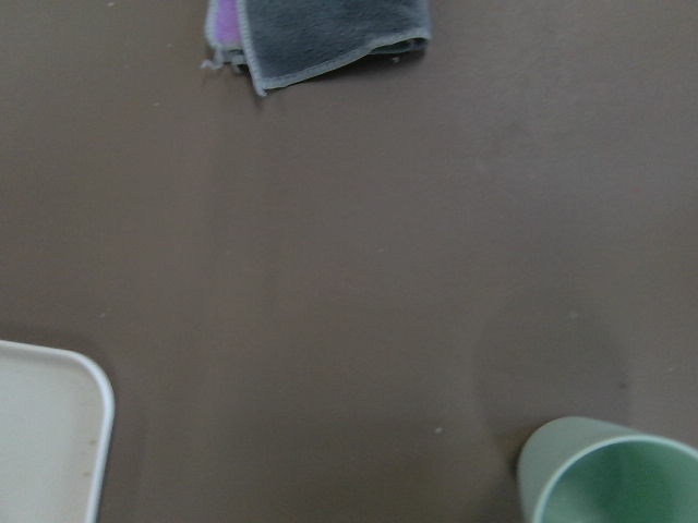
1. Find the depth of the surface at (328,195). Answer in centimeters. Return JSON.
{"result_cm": 29.1}
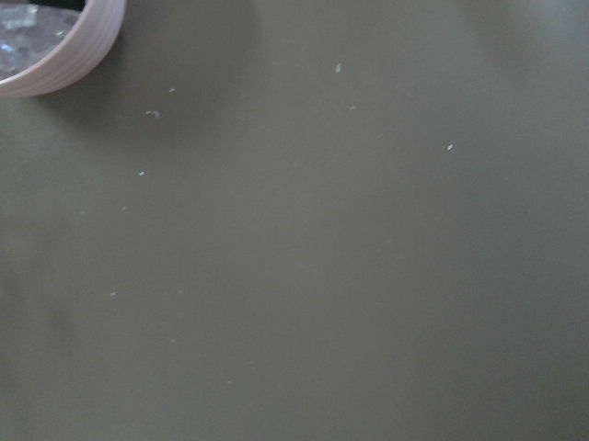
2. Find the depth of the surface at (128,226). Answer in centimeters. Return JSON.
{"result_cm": 37.4}
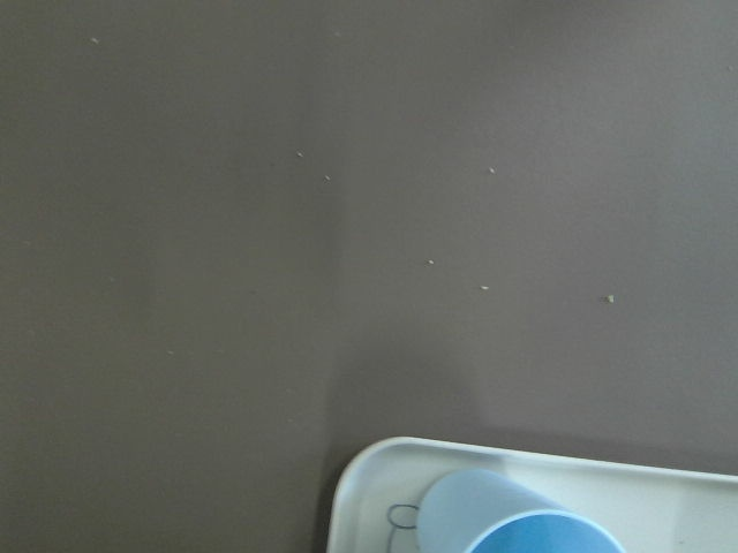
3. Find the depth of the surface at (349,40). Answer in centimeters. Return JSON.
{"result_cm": 26.7}
